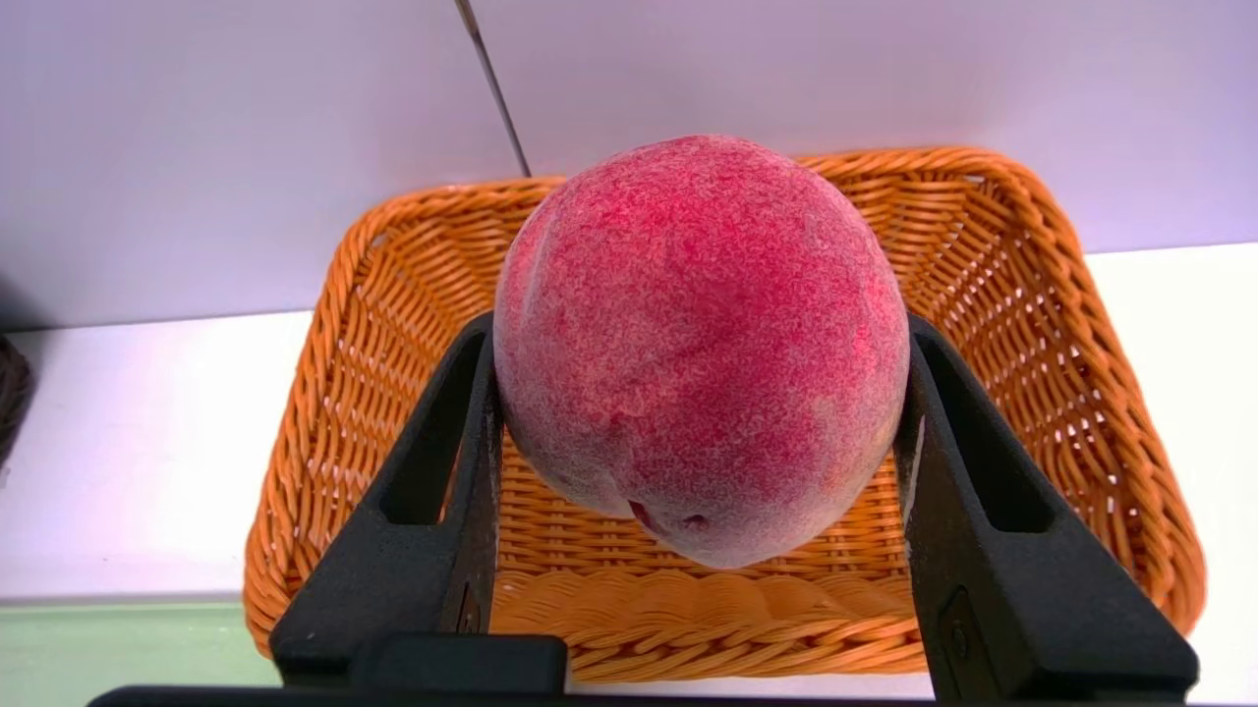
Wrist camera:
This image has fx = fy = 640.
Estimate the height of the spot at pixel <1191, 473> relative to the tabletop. roughly 0.0 cm
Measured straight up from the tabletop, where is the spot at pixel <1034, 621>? roughly 20.8 cm
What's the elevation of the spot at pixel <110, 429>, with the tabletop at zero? roughly 0.0 cm
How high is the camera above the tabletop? roughly 28.6 cm
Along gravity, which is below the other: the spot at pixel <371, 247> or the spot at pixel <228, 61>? the spot at pixel <371, 247>
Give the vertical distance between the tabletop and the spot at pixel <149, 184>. roughly 10.6 cm
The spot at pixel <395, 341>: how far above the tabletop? roughly 5.9 cm
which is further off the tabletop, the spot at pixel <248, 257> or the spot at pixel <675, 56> the spot at pixel <675, 56>
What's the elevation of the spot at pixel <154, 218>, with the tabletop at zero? roughly 8.6 cm
